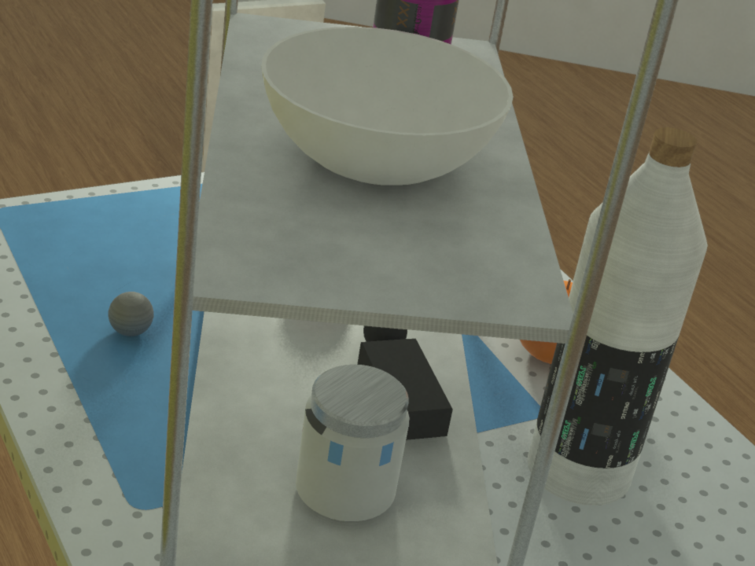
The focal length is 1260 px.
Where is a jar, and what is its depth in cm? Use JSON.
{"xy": [352, 442], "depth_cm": 90.7}
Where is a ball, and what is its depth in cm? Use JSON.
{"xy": [130, 314], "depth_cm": 110.3}
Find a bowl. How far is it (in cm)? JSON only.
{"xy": [384, 99], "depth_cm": 97.0}
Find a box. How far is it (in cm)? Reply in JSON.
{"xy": [417, 382], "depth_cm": 106.0}
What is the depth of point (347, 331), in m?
1.162
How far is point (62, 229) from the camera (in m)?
1.261
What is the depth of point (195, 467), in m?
0.982
